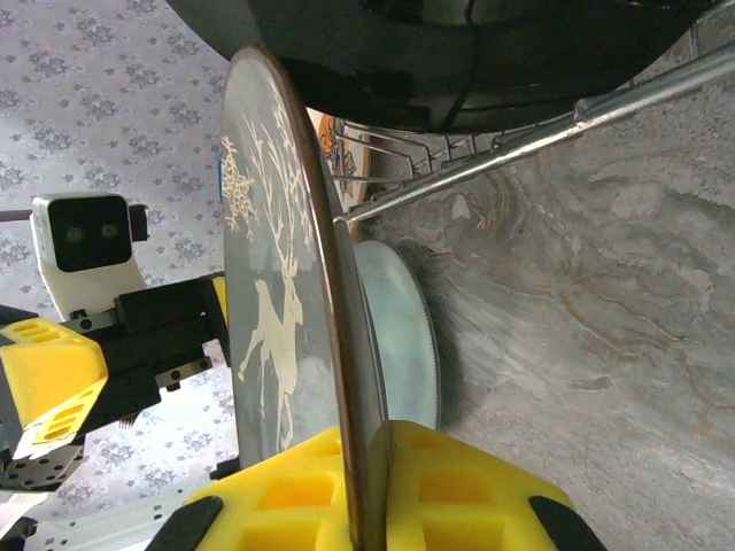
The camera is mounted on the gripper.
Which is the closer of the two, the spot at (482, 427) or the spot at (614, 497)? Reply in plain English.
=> the spot at (614, 497)
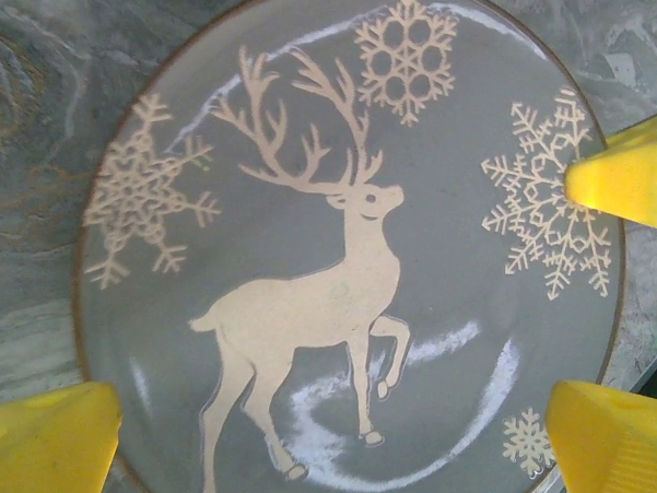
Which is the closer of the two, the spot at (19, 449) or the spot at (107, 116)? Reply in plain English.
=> the spot at (19, 449)
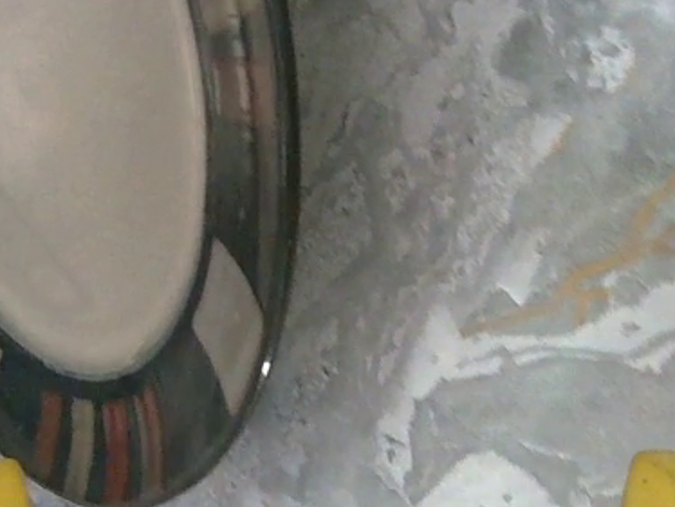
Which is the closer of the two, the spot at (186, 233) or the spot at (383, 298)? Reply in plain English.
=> the spot at (383, 298)
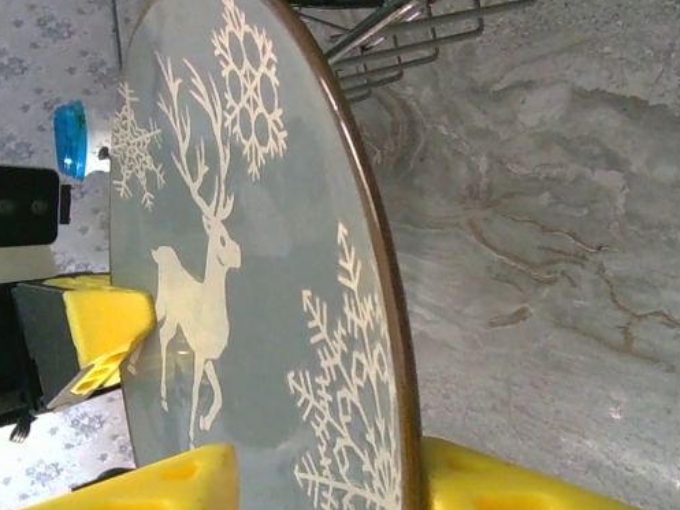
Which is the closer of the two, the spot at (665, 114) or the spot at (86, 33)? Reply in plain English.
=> the spot at (665, 114)
